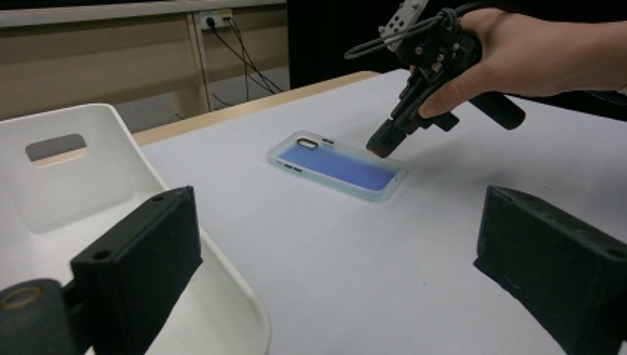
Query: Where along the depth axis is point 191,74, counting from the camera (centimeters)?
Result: 173
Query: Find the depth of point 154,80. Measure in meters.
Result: 1.63
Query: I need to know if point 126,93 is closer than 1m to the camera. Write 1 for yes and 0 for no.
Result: 0
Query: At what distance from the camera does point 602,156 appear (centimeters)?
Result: 39
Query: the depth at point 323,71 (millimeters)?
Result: 1552
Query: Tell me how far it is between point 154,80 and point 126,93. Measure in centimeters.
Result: 15
